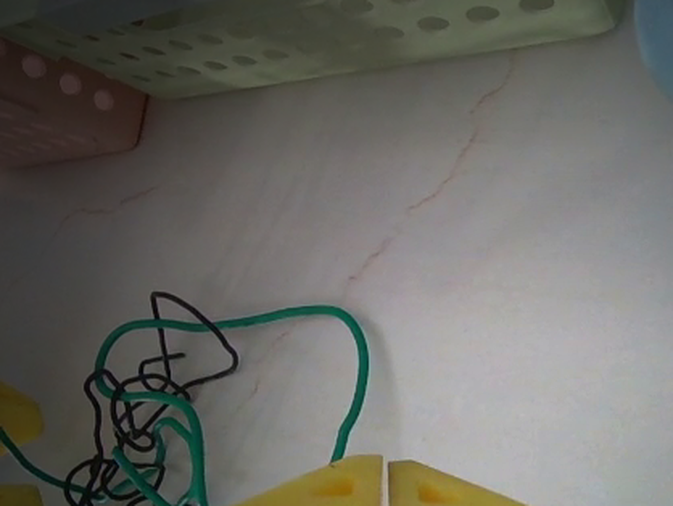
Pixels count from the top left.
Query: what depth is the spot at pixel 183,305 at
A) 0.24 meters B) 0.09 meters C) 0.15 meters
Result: A
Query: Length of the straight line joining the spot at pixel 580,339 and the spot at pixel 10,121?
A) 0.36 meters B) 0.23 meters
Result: B
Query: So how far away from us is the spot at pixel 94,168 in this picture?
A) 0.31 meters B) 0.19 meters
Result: A
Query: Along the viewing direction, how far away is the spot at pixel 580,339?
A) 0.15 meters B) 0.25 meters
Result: A
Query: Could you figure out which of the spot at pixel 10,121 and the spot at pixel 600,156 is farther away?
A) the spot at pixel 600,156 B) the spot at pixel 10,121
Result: B
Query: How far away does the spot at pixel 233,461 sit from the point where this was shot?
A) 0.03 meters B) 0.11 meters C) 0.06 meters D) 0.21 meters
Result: D
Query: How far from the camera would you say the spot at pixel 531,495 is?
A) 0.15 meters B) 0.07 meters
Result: A
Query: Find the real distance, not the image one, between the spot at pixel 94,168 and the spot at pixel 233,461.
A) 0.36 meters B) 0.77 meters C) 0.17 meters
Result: C
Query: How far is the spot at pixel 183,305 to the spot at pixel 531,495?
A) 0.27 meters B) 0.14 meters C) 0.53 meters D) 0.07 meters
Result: B
